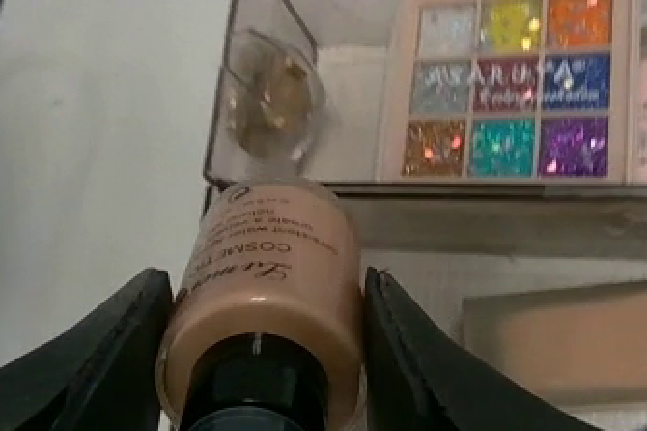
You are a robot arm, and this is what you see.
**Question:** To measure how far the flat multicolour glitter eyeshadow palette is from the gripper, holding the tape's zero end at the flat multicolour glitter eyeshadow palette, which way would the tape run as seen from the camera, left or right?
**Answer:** left

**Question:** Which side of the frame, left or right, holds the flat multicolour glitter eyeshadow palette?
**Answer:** right

